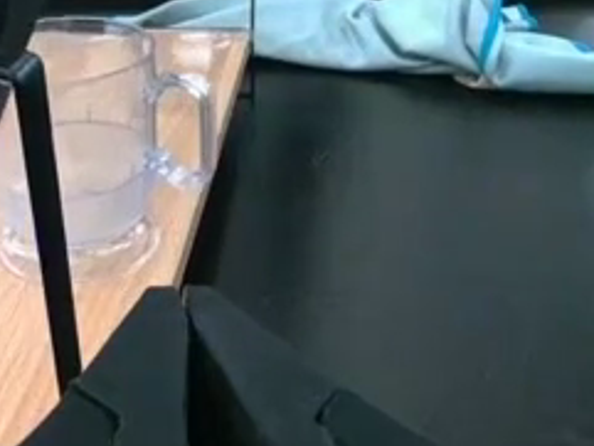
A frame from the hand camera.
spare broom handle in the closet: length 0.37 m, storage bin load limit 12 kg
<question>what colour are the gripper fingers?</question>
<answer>The gripper fingers are black.</answer>
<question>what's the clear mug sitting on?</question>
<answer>The clear mug is on a light wood-look surface.</answer>
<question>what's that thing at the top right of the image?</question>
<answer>It's a cloth, bunched up along the top edge.</answer>
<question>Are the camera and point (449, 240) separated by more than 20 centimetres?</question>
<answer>yep</answer>
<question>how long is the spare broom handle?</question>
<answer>The spare broom handle is 0.37 m long.</answer>
